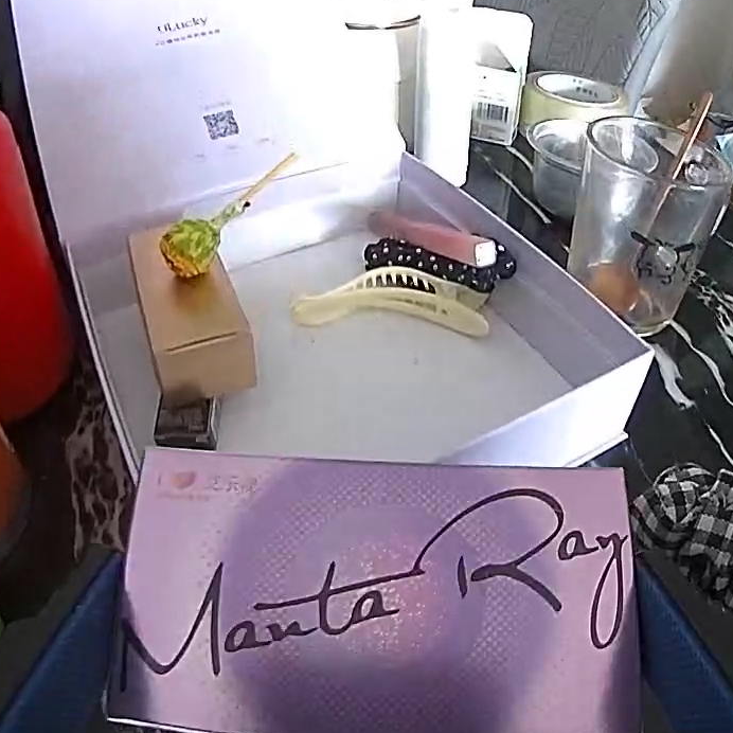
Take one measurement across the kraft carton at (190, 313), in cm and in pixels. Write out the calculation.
Real span ≈ 4.5 cm
Opposite edges: (144, 324), (240, 302)
Span in the image = √((240 - 144)² + (324 - 302)²) = 98 px
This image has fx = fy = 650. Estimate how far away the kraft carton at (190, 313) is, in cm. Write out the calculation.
Distance from the camera = focal length × real span / span in the image = 650 × 4.5 / 98 = 29.8 cm
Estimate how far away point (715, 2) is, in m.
1.82
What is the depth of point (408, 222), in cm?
39.0
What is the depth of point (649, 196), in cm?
29.5
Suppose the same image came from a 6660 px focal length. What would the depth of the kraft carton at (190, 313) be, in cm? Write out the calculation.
Distance from the camera = focal length × real span / span in the image = 6660 × 4.5 / 98 = 305.8 cm
